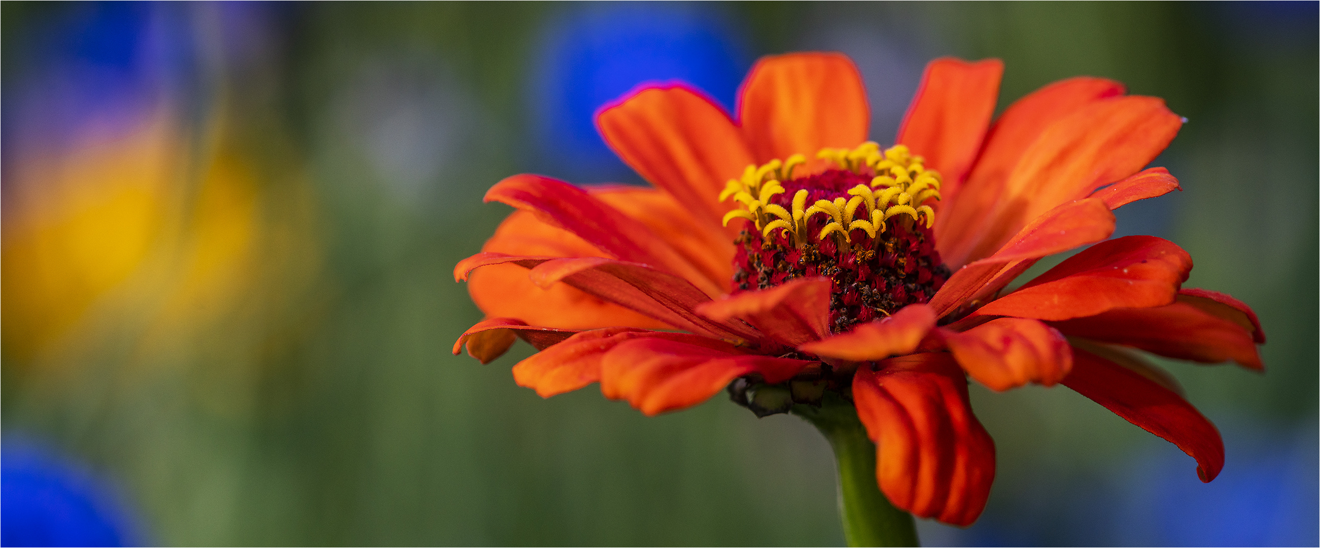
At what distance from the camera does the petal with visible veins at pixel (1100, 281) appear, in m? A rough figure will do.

0.09m.

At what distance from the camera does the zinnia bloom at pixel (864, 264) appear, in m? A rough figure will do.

0.11m.

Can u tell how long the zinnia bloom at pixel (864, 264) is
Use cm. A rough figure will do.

8cm, roughly.

